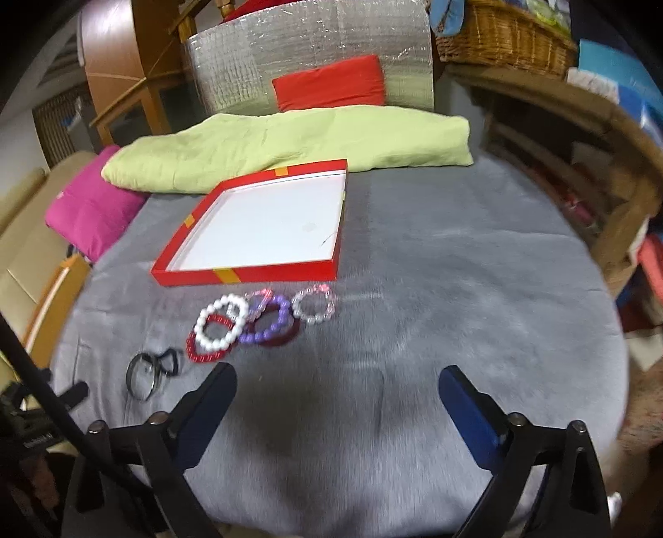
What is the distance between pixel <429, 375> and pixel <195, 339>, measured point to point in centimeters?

Close to 23.3 cm.

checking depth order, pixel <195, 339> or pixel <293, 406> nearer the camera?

The nearer one is pixel <293, 406>.

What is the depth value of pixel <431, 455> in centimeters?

It's 15.2 cm away.

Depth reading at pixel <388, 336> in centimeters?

About 21.8 cm.

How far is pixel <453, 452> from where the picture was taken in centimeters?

I'd estimate 15.0 cm.

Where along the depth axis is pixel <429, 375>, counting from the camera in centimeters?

About 19.1 cm.

